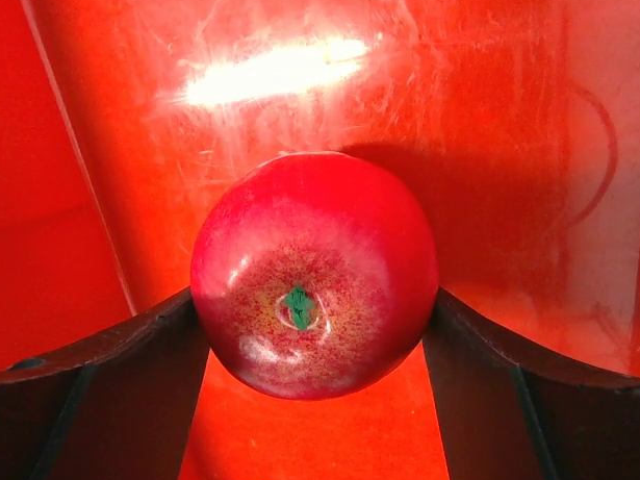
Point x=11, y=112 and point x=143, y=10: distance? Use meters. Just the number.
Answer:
0.071
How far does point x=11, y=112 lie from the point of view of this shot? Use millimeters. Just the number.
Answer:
175
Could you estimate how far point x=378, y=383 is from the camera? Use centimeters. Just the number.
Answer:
18.9
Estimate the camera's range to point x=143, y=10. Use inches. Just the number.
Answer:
6.5
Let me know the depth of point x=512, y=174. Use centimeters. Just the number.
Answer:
13.8
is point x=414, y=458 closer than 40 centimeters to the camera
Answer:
yes
